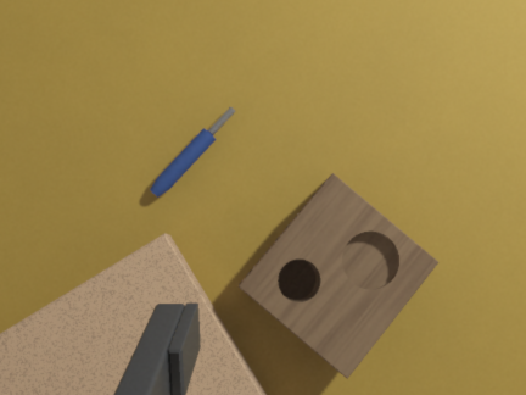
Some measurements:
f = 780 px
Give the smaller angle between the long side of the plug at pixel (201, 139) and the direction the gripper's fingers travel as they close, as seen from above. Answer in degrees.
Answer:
48°
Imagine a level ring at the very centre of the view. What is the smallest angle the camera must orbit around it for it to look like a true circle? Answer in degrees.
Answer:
5°
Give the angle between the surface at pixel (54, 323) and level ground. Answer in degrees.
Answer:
0°
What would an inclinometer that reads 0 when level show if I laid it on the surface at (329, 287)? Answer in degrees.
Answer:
0°
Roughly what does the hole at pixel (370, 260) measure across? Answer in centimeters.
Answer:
3 centimetres
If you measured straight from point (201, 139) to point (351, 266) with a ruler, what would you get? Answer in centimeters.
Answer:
10 centimetres
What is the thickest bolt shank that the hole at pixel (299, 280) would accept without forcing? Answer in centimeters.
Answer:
2 centimetres
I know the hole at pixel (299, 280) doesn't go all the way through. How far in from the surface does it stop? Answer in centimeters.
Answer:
3 centimetres
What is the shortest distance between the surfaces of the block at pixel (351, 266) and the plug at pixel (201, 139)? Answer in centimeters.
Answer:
6 centimetres
